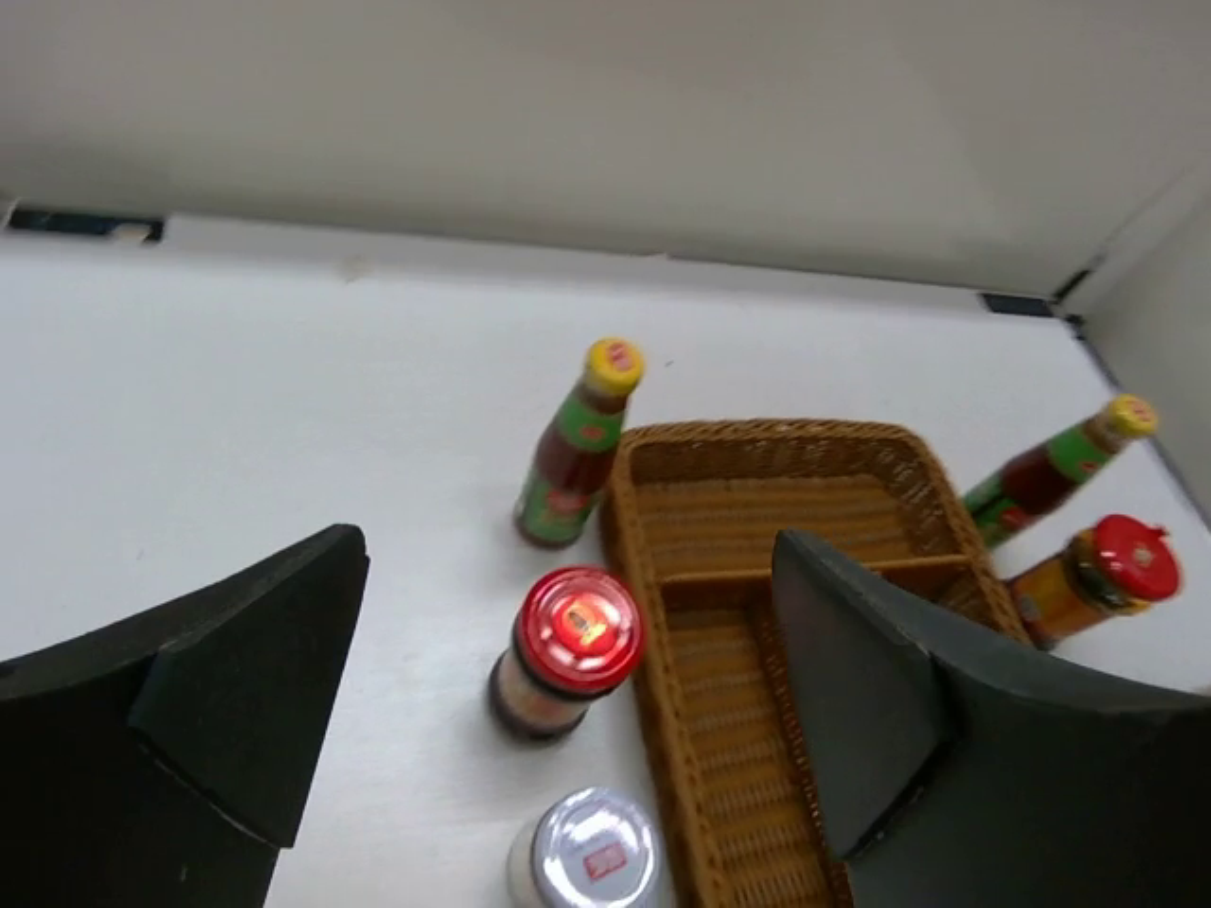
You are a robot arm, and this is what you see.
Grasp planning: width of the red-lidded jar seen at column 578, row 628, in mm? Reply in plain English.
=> The red-lidded jar seen at column 578, row 628 measures 58 millimetres across.
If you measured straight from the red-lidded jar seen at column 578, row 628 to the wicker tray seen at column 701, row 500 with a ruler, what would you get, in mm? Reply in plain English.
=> Straight-line distance, the red-lidded jar seen at column 578, row 628 to the wicker tray seen at column 701, row 500: 249 millimetres.
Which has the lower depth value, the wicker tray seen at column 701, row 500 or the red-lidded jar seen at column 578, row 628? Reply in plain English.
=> Checking the wicker tray seen at column 701, row 500 against the red-lidded jar seen at column 578, row 628, the one with less depth is the red-lidded jar.
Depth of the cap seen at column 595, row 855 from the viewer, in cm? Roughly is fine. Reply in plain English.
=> The depth of the cap seen at column 595, row 855 is 36 centimetres.
